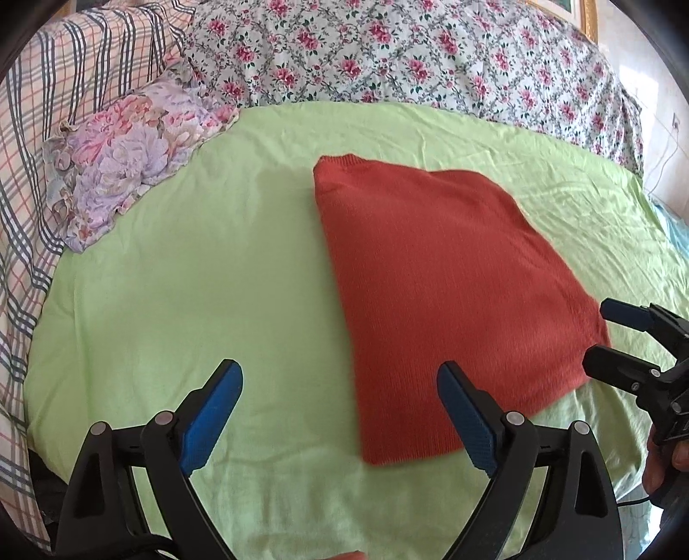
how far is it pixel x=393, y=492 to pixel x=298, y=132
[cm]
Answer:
52.4
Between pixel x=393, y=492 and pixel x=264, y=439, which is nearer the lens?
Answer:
pixel x=393, y=492
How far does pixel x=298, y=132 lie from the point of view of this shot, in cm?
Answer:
42.7
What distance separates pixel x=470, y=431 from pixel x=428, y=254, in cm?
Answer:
15.3
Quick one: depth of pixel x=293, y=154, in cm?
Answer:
38.9
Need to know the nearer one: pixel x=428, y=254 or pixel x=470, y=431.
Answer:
pixel x=470, y=431
